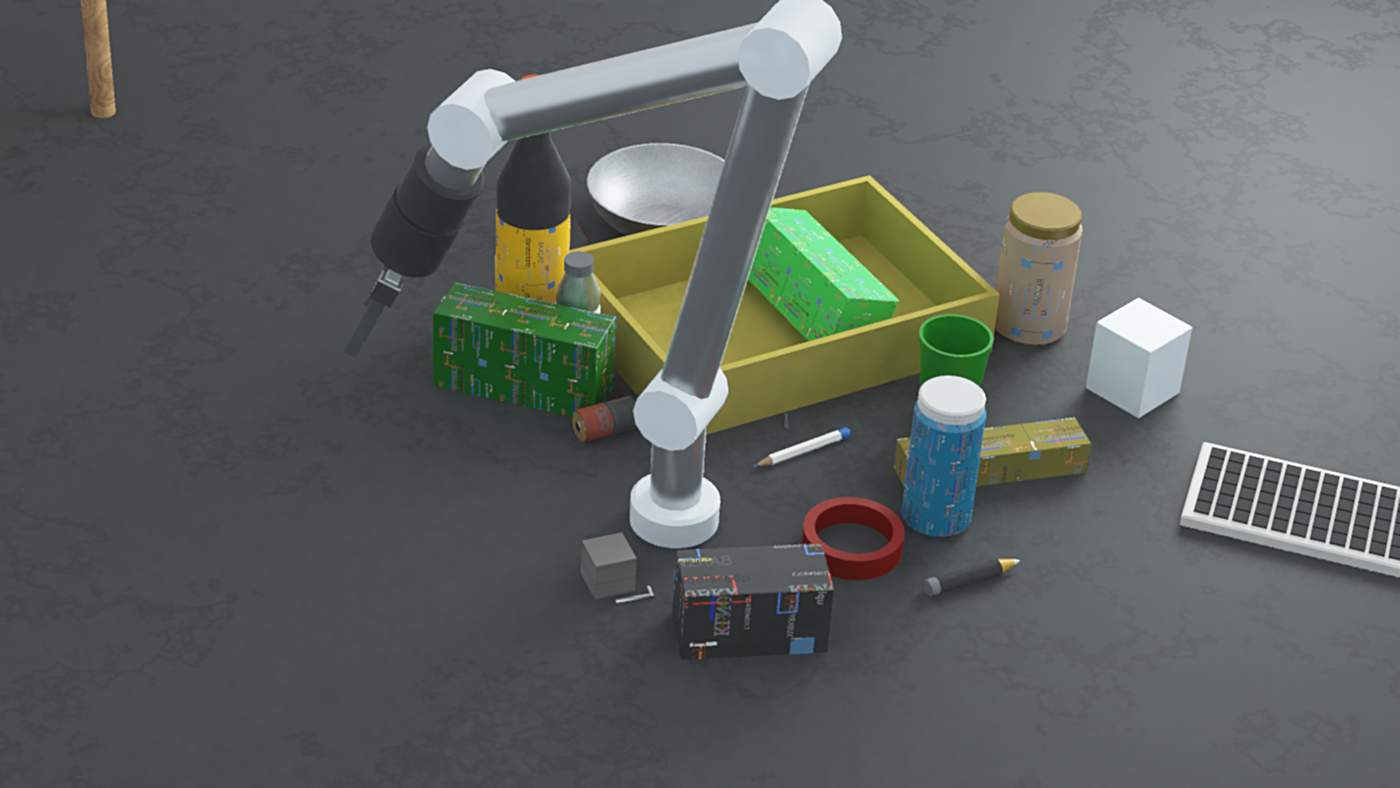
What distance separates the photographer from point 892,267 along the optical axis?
2951mm

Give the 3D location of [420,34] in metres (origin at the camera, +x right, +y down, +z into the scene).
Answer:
(-0.351, -0.452, 3.333)

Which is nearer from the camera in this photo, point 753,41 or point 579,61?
point 753,41

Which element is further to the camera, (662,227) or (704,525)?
(662,227)

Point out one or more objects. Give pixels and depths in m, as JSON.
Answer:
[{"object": "bowl", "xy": [654, 186], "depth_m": 3.043}, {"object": "jar", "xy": [1037, 268], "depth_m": 2.781}]

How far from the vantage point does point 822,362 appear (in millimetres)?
2713

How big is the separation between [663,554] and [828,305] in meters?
0.377

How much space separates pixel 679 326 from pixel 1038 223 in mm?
524

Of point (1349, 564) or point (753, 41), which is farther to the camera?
point (1349, 564)

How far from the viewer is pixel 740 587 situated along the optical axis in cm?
237.8

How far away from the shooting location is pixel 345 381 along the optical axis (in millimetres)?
2728

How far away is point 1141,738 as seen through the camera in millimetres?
2357

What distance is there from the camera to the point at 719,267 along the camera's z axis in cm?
234.9

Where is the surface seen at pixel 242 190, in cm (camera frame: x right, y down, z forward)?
(-52.0, -23.1, 301.5)

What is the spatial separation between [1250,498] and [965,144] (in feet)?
2.387

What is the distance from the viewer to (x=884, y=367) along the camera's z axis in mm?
2763

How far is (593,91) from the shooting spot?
229.5 centimetres

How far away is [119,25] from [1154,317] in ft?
4.510
